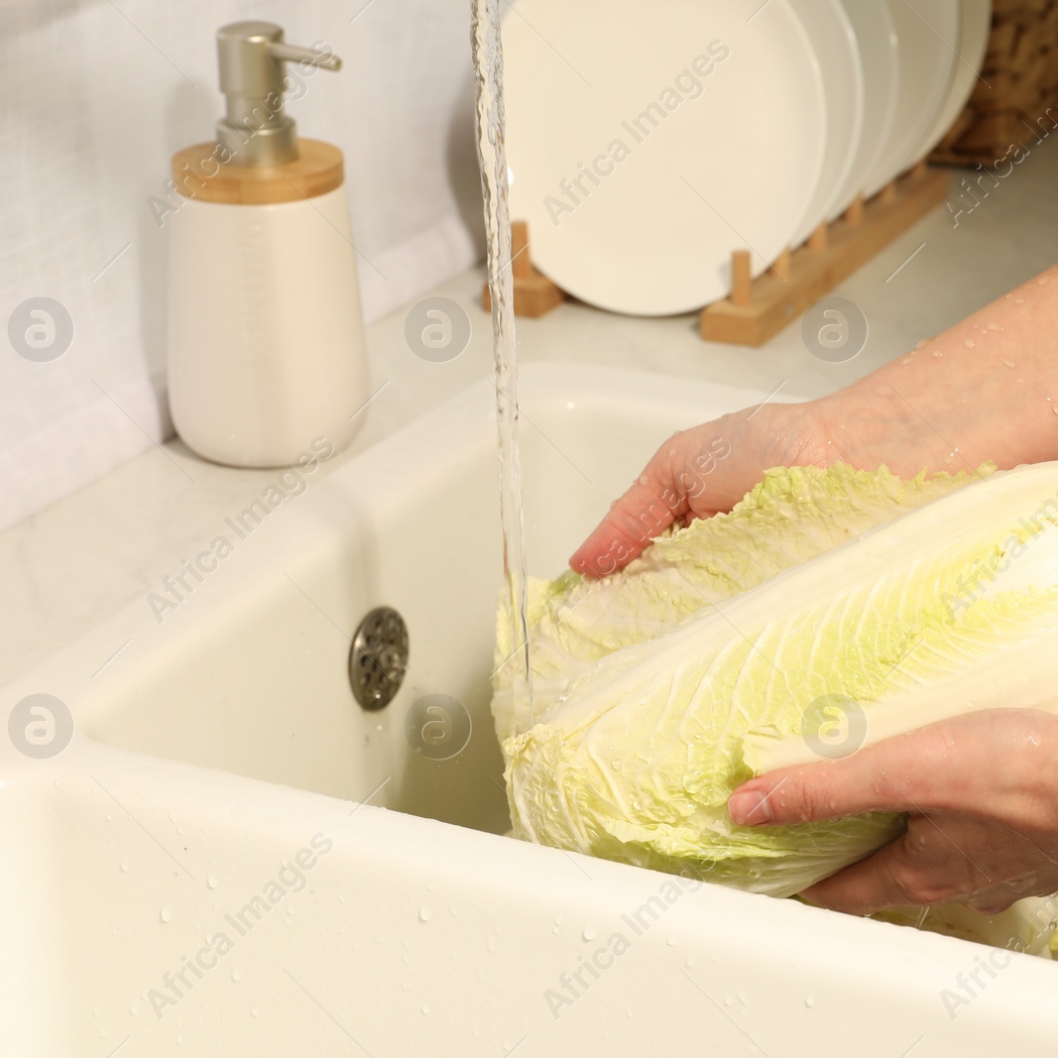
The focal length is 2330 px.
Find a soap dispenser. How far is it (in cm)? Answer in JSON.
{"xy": [263, 273], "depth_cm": 84.6}
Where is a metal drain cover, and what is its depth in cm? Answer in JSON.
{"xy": [379, 657], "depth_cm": 79.3}
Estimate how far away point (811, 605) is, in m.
0.647
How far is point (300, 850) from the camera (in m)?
0.618
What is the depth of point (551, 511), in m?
0.874
